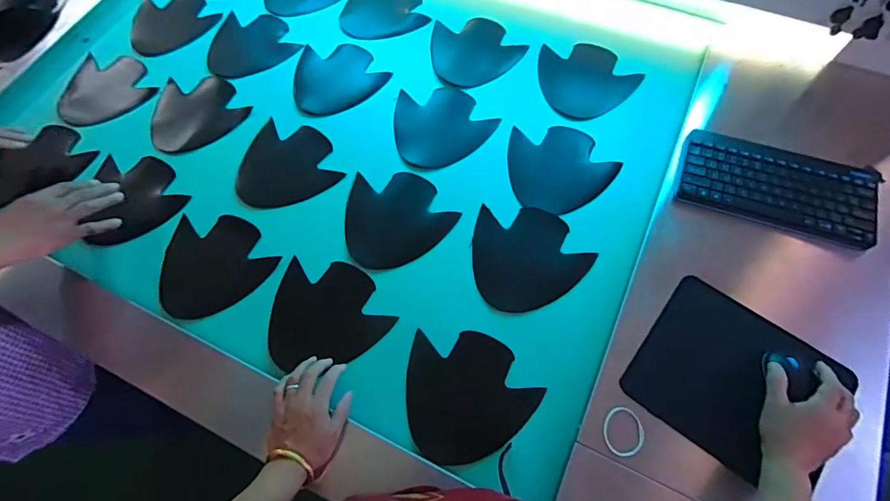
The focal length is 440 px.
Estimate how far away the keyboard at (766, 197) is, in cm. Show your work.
Endpoints: (681, 167), (878, 212)
True span ~ 31.9 cm
Span in the image = sqrt((878 - 681)**2 + (212 - 167)**2) = 202 px
Distance = focal length * true span / span in the image = 440 * 31.9 / 202 = 69.5 cm
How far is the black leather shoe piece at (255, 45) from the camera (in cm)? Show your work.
Endpoints: (209, 46), (302, 46)
True span ~ 19.7 cm
Span in the image = 302 - 209 = 93 px
Distance = focal length * true span / span in the image = 440 * 19.7 / 93 = 93.2 cm
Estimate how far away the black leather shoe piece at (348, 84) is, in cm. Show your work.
Endpoints: (294, 76), (391, 76)
True span ~ 19.8 cm
Span in the image = 391 - 294 = 97 px
Distance = focal length * true span / span in the image = 440 * 19.8 / 97 = 89.8 cm
